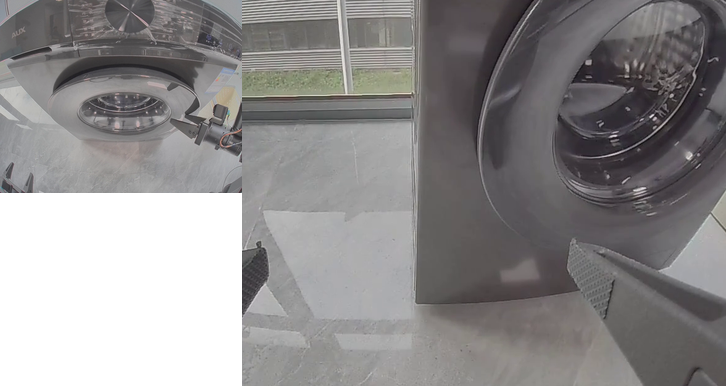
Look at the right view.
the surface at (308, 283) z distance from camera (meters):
0.624
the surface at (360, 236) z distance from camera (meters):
0.733
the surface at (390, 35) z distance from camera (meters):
0.925
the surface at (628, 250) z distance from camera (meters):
0.627
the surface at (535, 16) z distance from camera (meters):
0.245
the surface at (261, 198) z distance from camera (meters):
0.740
